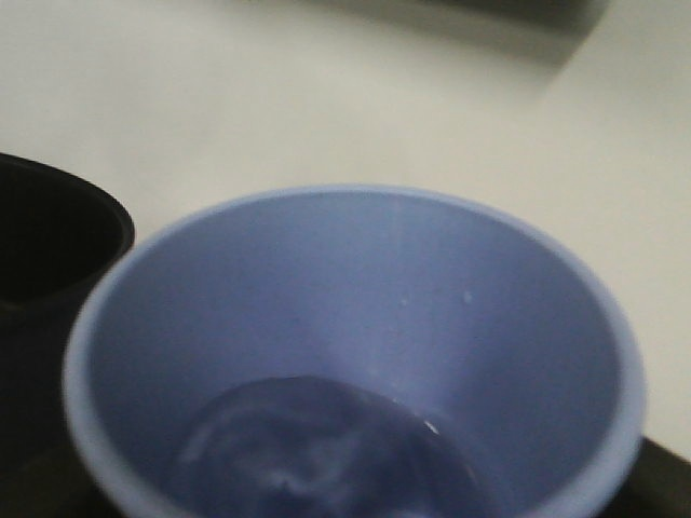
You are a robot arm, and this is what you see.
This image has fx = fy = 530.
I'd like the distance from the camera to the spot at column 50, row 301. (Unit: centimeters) 17.5 centimeters
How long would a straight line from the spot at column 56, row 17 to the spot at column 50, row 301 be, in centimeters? 41.8 centimeters
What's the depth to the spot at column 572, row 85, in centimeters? 35.1 centimeters
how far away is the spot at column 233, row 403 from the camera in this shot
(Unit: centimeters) 11.4 centimeters
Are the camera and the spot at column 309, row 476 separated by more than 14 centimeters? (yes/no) no
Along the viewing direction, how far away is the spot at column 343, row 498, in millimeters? 105 millimeters
